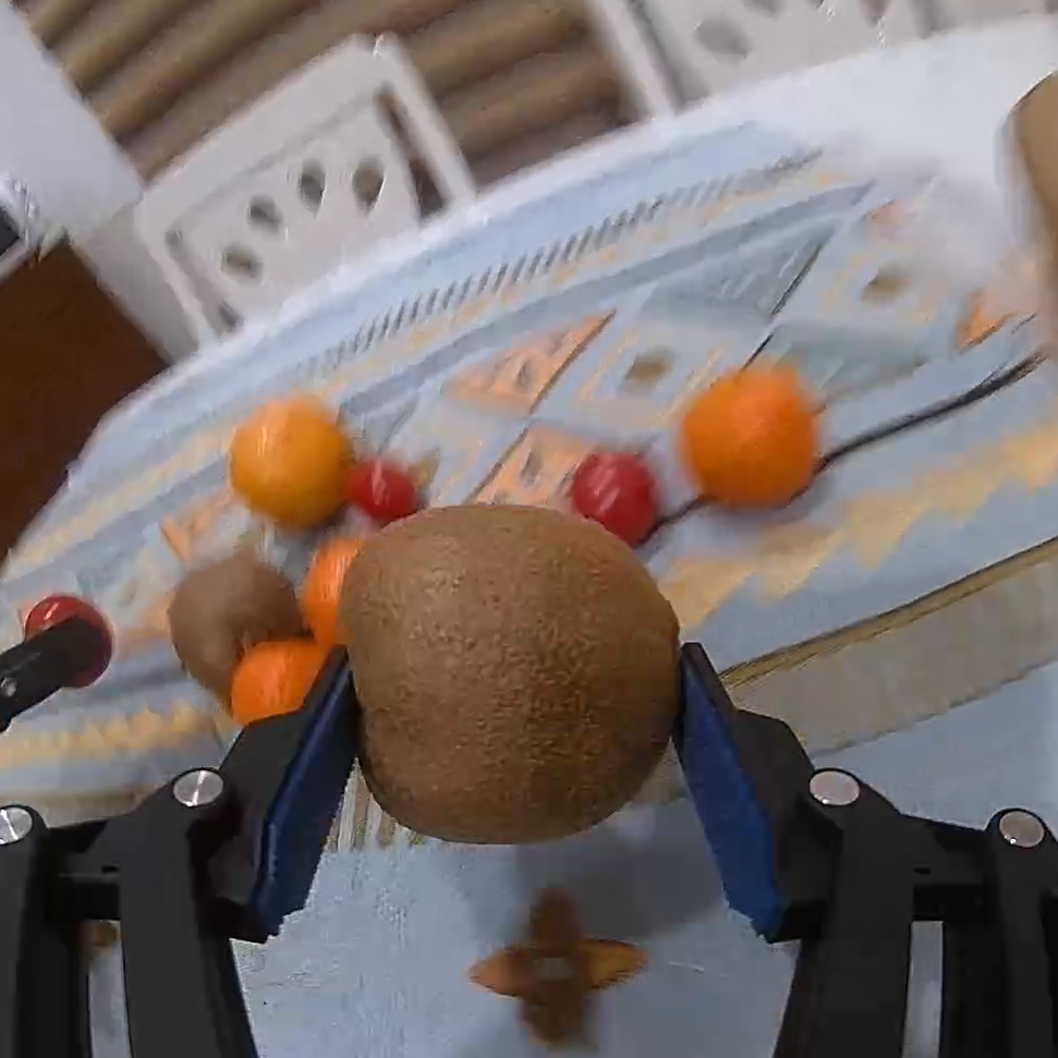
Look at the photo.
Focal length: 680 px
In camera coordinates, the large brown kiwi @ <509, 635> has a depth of 9 cm.
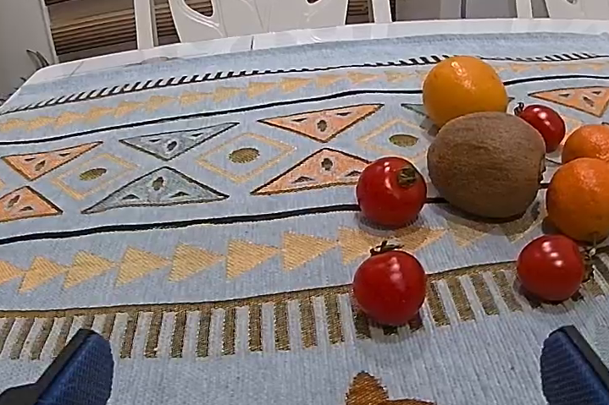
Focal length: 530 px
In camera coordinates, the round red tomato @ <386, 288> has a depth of 19 cm.
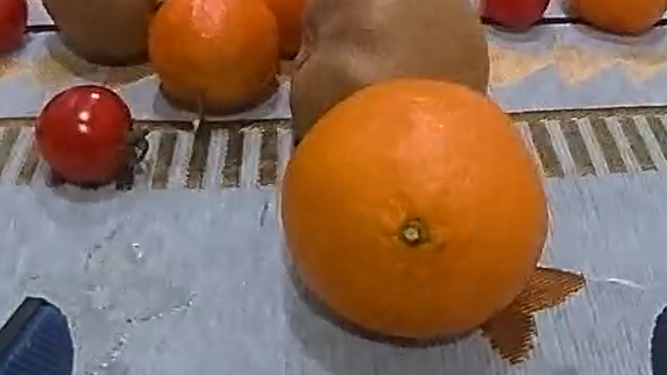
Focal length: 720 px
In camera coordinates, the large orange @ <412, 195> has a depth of 14 cm.
